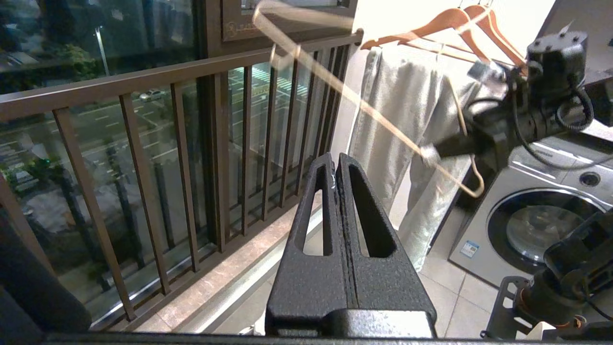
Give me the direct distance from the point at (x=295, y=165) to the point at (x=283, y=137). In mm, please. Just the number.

217

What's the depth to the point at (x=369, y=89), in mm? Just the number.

978

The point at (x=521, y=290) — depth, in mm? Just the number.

651

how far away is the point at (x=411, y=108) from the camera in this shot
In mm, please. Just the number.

924

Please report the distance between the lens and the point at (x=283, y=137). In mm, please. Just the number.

1316

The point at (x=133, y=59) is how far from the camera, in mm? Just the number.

739

